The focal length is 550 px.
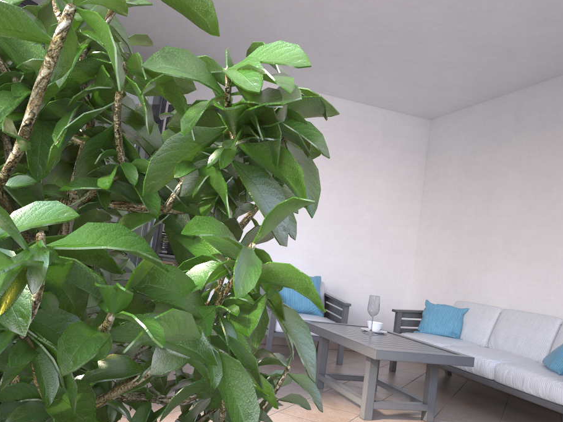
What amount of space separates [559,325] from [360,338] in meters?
1.76

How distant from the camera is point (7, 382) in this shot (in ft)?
0.81

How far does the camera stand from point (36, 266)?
0.64ft

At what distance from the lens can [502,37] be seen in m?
4.34

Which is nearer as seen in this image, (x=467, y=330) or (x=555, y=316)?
(x=555, y=316)

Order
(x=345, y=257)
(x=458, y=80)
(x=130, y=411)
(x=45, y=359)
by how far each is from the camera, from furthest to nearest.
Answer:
(x=345, y=257)
(x=458, y=80)
(x=130, y=411)
(x=45, y=359)

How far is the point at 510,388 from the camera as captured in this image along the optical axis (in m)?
3.86

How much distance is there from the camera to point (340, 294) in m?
6.32

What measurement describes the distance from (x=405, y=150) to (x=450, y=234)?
1225mm

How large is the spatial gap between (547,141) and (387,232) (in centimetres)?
216

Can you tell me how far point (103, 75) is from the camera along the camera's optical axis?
0.33 metres

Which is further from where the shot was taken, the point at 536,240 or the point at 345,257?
the point at 345,257

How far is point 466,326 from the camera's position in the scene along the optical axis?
16.9 ft

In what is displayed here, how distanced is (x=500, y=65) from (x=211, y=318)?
204 inches

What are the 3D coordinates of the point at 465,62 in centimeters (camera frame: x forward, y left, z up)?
(492, -165, 134)

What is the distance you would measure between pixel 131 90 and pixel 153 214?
0.08 meters

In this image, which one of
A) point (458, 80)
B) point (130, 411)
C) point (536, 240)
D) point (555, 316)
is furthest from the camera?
point (458, 80)

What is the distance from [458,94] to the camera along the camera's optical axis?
19.0 ft

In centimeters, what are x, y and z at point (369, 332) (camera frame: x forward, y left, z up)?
(405, -65, -90)

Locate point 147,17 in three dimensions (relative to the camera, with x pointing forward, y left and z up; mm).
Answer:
(4875, 1192, 1720)

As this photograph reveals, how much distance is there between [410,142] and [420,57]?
1.87m

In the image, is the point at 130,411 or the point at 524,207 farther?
the point at 524,207

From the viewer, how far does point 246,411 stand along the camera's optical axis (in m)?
0.28
